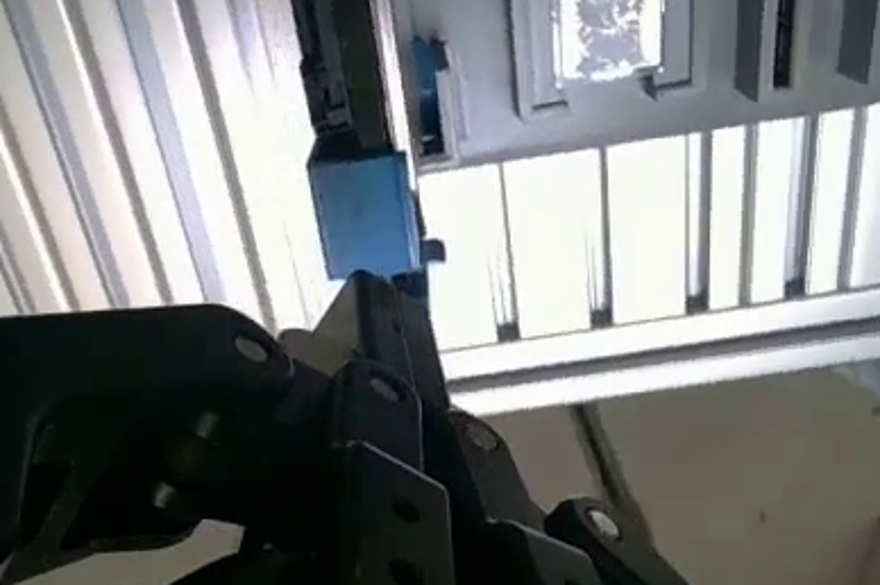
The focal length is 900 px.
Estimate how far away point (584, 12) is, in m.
0.294
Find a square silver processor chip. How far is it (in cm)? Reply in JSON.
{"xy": [606, 5], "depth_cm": 29.3}
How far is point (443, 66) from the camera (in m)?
0.303
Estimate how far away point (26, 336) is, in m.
0.092
